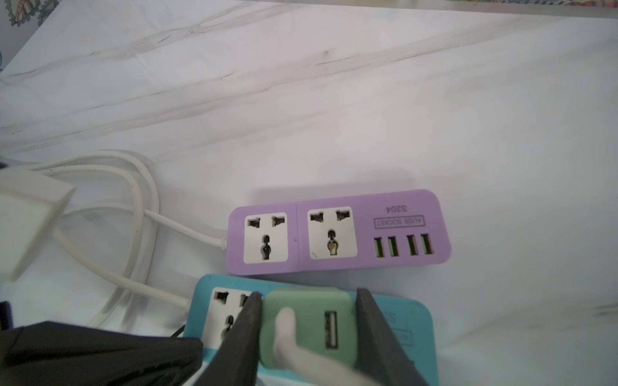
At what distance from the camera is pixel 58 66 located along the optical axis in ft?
1.057

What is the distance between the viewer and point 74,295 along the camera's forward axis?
0.200 meters

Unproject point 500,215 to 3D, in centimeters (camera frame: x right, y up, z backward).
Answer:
(15.6, -2.3, -17.0)

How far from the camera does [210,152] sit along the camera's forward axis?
0.230m

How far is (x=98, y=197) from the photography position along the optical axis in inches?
9.09

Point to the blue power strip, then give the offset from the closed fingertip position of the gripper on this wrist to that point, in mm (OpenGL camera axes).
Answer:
(401,314), offset (60, -23, -36)

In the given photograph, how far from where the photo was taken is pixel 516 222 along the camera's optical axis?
0.167 metres

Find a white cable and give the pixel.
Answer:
(284, 333)

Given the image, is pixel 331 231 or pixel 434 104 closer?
pixel 331 231

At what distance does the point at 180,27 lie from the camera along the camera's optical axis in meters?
0.310

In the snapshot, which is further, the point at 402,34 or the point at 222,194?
the point at 402,34

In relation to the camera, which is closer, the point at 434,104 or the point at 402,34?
the point at 434,104

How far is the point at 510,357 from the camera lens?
142 millimetres

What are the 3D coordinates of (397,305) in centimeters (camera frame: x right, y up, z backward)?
(6.0, -6.9, -13.4)

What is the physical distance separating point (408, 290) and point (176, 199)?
0.729 ft

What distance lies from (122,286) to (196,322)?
0.299ft

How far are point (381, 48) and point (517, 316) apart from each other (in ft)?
0.829

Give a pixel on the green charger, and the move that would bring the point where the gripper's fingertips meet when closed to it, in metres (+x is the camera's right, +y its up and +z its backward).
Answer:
(314, 344), offset (0.004, -0.007, 0.012)

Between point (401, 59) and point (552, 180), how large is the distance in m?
0.166

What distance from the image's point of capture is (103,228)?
0.217 m
